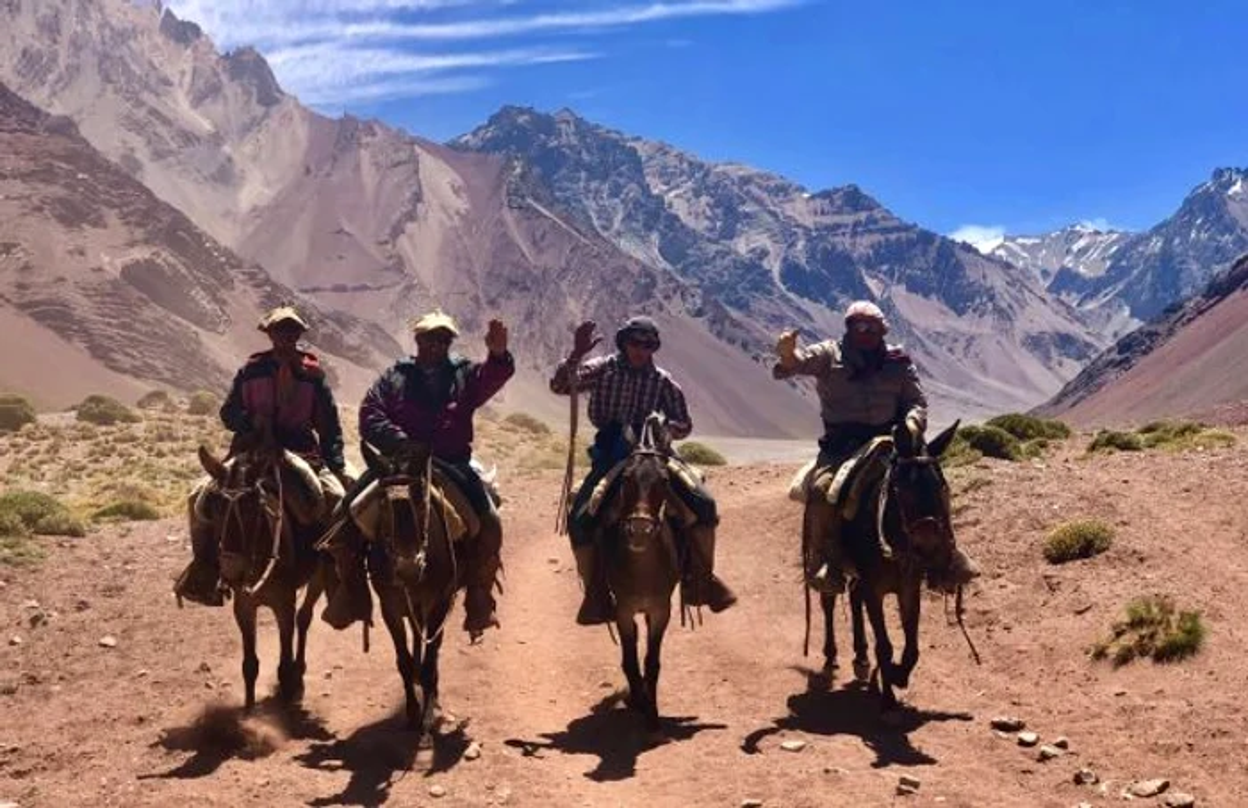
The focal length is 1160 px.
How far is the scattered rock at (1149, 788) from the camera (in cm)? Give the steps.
Edge pixels: (1128, 790), (1169, 784)
Physical size ≈ 30.5 cm
Size in pixels = √((1169 − 1128)² + (790 − 784)²) = 41 px
Depth = focal length × physical size ÷ size in pixels = 1160 × 30.5 ÷ 41 = 862.9 cm
